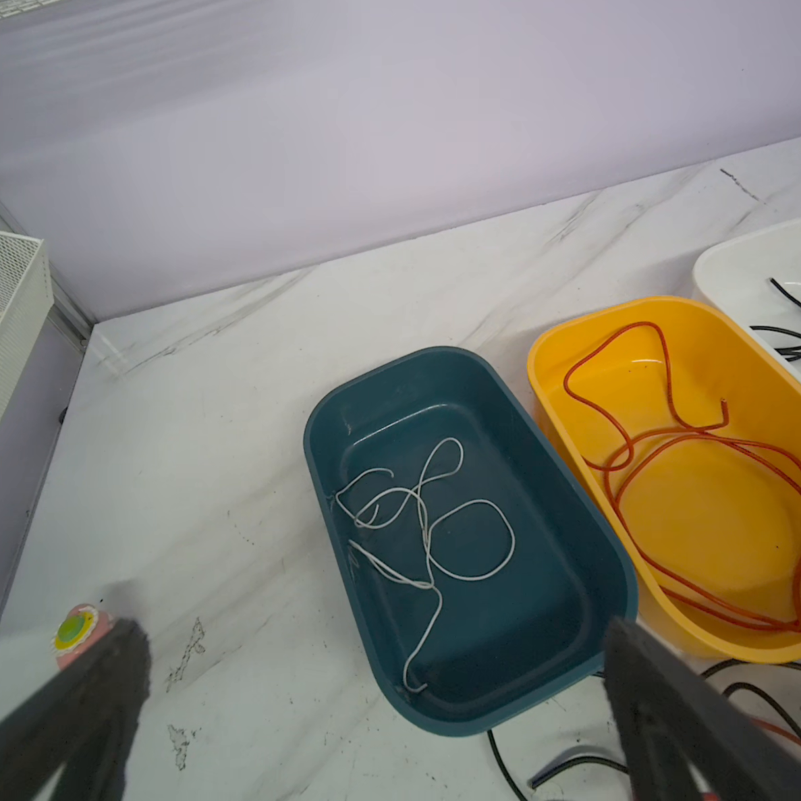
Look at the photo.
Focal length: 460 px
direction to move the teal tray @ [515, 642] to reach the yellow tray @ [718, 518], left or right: right
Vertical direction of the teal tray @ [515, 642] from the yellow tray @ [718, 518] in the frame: down
